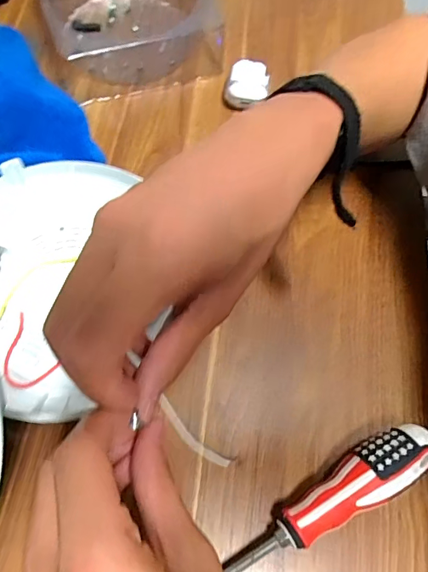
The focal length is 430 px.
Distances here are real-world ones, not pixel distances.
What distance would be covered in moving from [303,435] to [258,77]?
33.4 cm

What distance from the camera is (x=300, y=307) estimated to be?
362 mm

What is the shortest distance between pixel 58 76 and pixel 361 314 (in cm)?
39.6

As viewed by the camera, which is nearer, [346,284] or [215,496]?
[215,496]

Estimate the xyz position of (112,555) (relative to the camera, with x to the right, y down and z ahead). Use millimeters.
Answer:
(-31, 82, 124)

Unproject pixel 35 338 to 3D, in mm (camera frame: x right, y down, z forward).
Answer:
(-136, 40, 316)

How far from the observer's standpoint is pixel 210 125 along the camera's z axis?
45.3 cm

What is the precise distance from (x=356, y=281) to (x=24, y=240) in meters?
0.276

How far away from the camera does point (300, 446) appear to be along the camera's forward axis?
12.35 inches

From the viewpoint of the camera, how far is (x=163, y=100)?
1.470ft

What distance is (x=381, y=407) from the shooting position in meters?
0.329

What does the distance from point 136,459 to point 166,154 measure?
30.5 centimetres

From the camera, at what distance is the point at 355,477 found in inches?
11.00

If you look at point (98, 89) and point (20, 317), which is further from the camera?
point (98, 89)

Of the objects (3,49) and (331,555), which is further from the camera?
(3,49)

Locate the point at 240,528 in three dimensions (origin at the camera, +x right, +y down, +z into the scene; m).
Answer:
(0.017, 0.163, 0.285)

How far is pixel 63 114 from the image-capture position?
0.363 metres

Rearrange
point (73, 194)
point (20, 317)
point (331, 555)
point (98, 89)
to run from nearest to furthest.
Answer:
point (331, 555), point (20, 317), point (73, 194), point (98, 89)

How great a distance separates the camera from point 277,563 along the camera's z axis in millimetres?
281

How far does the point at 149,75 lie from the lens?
0.479 m

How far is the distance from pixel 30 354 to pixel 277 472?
198mm

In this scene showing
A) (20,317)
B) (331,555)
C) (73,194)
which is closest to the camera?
(331,555)

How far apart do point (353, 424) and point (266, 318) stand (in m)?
0.100
